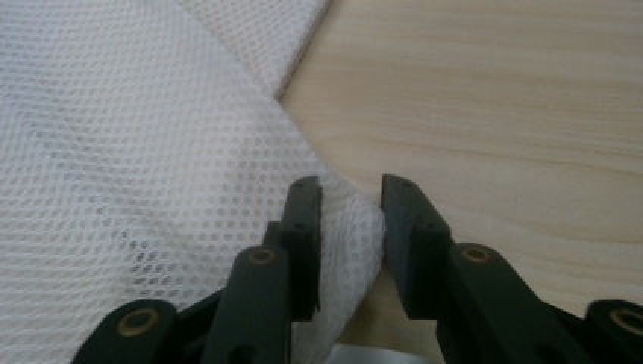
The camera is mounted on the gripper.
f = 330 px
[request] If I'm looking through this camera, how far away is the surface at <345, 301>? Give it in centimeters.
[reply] 9.2 centimeters
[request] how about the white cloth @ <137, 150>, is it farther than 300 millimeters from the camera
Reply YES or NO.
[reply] NO
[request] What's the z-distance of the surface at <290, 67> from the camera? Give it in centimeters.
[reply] 14.2 centimeters
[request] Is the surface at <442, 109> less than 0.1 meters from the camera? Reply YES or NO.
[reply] NO
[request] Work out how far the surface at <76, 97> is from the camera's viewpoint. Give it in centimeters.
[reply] 15.0 centimeters
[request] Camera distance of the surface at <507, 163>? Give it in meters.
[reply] 0.125 meters
